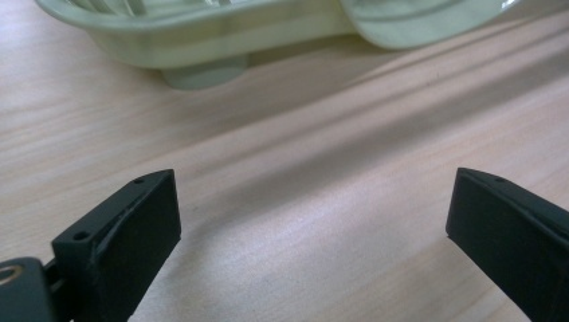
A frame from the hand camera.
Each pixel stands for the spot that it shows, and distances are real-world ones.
| est. distance the spot at (x=483, y=158) to the spot at (x=234, y=89) | 0.128 meters. |
| straight-line distance the spot at (x=448, y=23) to the spot at (x=541, y=74) | 0.063 meters. |
| camera range to the spot at (x=483, y=158) | 0.139 meters. |
| distance between the spot at (x=230, y=83) and the spot at (x=549, y=36) | 0.220 meters. |
| the spot at (x=549, y=36) depth value | 0.198 meters. |
